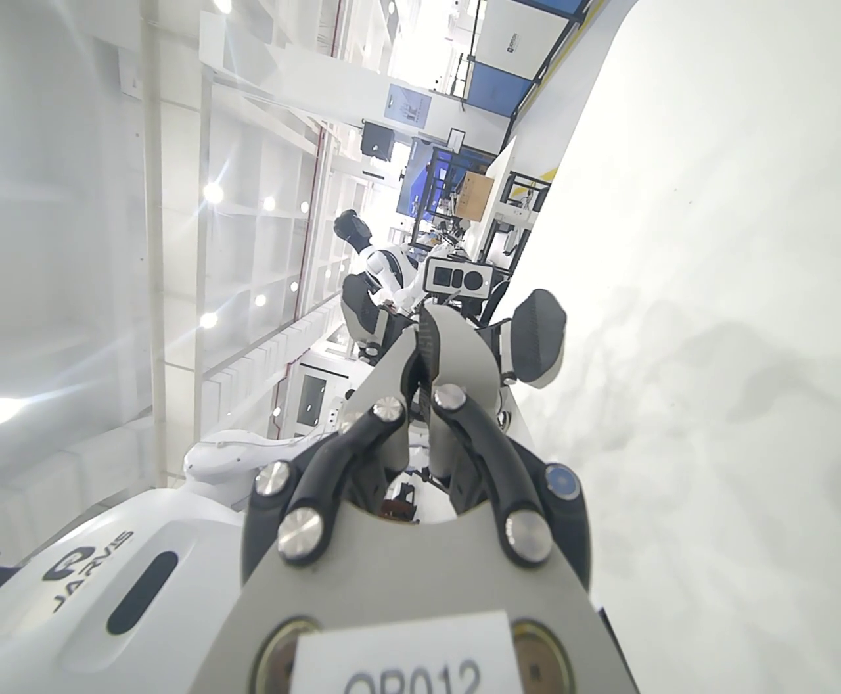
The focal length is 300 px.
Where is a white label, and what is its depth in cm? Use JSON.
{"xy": [465, 654], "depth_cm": 4.3}
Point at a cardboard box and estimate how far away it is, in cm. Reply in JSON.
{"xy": [471, 203], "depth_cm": 159.6}
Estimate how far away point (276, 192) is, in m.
4.40
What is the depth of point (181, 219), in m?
2.89
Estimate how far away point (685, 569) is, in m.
0.16
